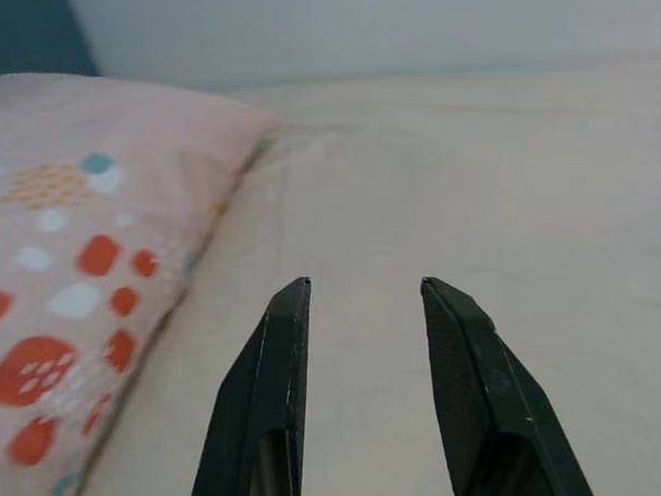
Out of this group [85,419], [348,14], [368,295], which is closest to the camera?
[85,419]

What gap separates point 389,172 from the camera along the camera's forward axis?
54.9 centimetres

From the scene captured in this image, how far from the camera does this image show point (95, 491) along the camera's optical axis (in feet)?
0.948

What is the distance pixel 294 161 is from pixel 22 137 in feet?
1.012

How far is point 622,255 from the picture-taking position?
15.70 inches

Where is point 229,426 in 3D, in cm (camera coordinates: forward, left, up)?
(6.8, 1.5, -2.7)

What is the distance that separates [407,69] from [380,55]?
5.7 cm

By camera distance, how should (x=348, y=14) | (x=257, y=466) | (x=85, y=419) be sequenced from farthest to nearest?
(x=348, y=14)
(x=85, y=419)
(x=257, y=466)

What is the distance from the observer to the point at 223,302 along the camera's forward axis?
0.408 m

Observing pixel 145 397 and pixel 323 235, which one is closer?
pixel 145 397

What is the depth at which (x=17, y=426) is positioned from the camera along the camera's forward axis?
0.806 ft

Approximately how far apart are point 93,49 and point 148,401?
746 millimetres

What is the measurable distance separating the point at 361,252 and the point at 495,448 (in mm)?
371

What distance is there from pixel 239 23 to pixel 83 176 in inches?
21.69

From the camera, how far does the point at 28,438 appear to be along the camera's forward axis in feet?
0.814

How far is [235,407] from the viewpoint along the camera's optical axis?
2.81 inches

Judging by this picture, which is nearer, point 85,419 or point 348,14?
point 85,419

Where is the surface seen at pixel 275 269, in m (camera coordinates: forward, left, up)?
(0.436, 0.053, -0.021)

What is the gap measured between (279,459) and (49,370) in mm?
260

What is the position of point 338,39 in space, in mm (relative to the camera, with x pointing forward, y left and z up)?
(799, -15, 380)

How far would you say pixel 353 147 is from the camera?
1.998 feet

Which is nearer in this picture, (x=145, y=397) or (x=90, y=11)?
(x=145, y=397)

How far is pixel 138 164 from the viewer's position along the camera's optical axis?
0.399m
